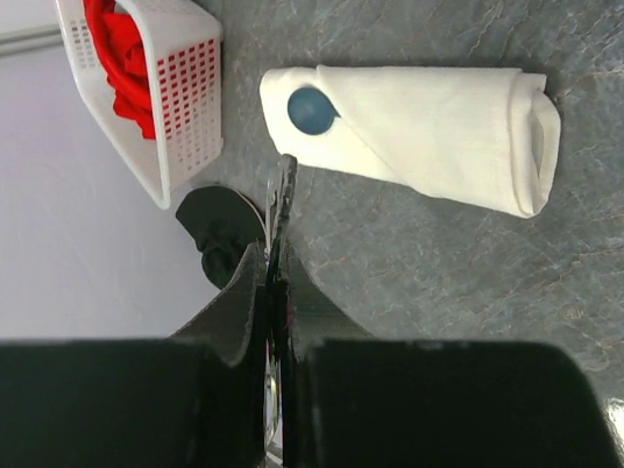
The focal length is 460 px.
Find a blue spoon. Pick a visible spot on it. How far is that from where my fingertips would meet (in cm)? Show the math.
Where the fingertips would meet: pixel (274, 253), depth ≈ 14.9 cm
Blue spoon: pixel (312, 113), depth ≈ 37.7 cm
Ahead = object depth − fingertip depth = 37.7 − 14.9 = 22.8 cm
Right of the fingertips ≈ 2.8 cm
Down from the fingertips ≈ -8.4 cm
Distance = √(ahead² + right² + down²) = √(22.8² + 2.8² + (-8.4)²) = 24.5 cm
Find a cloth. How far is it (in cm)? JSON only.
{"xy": [465, 135], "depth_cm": 26.5}
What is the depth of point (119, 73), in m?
0.559
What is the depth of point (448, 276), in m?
0.360
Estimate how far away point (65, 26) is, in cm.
68.1
